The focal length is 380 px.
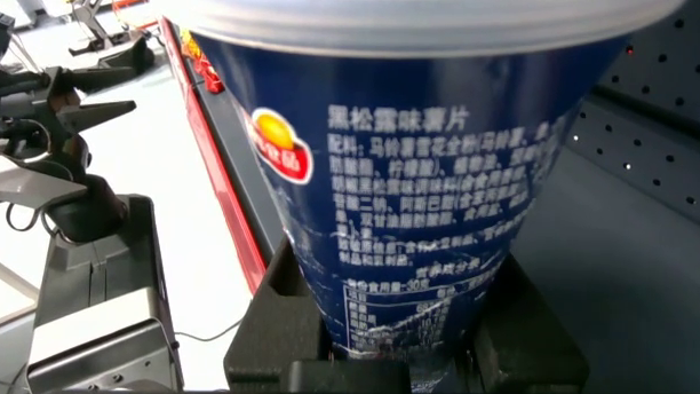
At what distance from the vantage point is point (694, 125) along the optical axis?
271 millimetres

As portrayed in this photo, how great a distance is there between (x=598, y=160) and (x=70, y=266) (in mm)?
645

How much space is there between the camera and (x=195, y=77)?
21.81 inches

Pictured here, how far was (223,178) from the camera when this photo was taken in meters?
0.392

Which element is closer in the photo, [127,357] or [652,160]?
[652,160]

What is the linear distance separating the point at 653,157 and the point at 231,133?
408 millimetres

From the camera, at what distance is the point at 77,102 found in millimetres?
464

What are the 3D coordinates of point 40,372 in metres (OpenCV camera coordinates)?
(-0.335, 0.190, 0.403)

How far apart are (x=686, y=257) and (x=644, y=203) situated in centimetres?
5.2

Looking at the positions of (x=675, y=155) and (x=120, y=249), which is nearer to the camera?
(x=675, y=155)

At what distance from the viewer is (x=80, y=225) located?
0.509 metres

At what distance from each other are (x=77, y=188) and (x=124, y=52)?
7.805ft

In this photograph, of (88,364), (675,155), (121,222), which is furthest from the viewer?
(121,222)

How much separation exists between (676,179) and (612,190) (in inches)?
1.67

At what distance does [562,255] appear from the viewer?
0.278 m

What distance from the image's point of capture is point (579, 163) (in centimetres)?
33.7

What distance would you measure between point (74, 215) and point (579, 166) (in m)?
0.602

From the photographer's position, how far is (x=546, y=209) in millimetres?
308

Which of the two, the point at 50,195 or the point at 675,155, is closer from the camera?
the point at 675,155

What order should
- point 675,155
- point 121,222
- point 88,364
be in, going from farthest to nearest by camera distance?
point 121,222 → point 88,364 → point 675,155

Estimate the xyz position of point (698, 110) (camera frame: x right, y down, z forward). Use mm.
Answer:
(254, -63, 268)

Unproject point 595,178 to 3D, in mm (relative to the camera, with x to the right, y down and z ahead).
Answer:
(213, -16, 321)

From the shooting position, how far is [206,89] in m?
0.517
